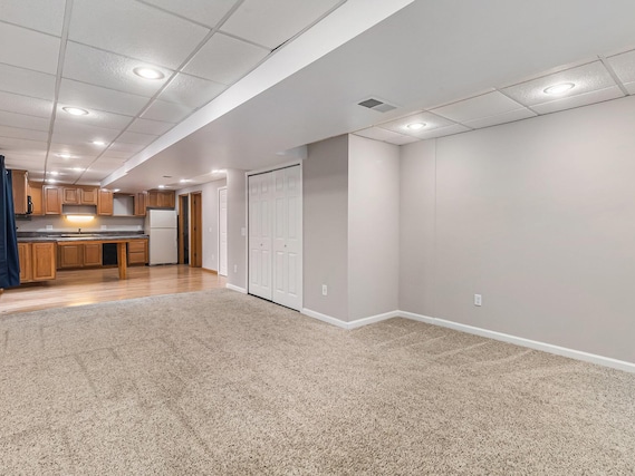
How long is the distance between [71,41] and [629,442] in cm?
418

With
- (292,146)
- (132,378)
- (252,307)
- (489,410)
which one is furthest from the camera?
(252,307)

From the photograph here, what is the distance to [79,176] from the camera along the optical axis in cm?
786

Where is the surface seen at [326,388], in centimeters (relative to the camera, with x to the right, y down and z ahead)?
(7, 114, 263)

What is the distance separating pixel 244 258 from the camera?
6192mm

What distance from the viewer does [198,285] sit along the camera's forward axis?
6903 millimetres

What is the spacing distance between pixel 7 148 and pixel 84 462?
5.30 metres

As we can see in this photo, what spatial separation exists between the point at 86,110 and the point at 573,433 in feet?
15.8

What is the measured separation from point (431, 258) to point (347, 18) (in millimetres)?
3163

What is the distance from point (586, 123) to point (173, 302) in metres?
5.59

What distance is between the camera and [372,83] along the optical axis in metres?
2.43

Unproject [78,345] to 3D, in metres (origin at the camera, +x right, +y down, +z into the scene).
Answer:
(-2.45, 1.10, 3.50)

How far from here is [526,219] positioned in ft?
11.7

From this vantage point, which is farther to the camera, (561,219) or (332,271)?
(332,271)

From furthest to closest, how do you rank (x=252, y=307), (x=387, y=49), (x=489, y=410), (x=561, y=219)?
(x=252, y=307) → (x=561, y=219) → (x=489, y=410) → (x=387, y=49)

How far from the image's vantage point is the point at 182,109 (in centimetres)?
350

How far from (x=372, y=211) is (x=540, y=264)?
1.87 metres

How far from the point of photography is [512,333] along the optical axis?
12.1 ft

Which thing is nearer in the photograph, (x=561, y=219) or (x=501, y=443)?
(x=501, y=443)

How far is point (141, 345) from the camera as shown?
11.6 feet

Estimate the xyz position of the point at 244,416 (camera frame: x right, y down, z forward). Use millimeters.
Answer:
(-471, 1156, 2230)

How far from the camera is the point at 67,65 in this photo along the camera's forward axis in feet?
8.24

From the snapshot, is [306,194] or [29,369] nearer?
[29,369]
